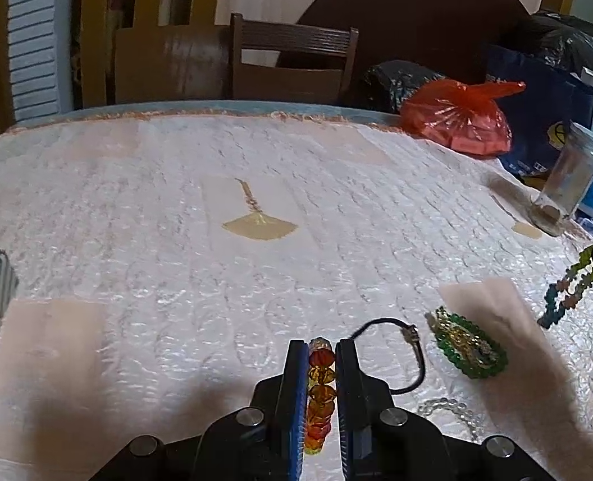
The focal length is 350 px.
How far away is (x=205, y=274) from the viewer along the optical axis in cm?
27.8

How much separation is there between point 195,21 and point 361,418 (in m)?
1.109

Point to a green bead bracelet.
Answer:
[471, 354]

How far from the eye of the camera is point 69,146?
43.0 cm

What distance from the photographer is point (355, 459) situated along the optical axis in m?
0.063

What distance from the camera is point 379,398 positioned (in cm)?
8.3

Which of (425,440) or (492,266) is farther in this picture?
(492,266)

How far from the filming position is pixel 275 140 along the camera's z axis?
0.501 meters

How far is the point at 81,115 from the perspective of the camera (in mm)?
529

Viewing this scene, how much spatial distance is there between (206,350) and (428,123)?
575 mm

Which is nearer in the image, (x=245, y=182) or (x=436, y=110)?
(x=245, y=182)

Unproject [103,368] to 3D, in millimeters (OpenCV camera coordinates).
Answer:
(-132, 83, 195)

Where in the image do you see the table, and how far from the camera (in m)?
(154, 198), 0.351 m

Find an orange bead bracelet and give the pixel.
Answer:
[322,400]

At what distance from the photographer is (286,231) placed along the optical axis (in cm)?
33.8

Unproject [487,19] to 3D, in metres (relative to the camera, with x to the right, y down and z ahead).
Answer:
(0.751, -0.930, 1.040)

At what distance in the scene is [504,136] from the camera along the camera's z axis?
22.69 inches

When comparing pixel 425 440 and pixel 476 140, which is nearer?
pixel 425 440

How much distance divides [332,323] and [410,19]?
4.019ft

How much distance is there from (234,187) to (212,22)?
80.6 cm
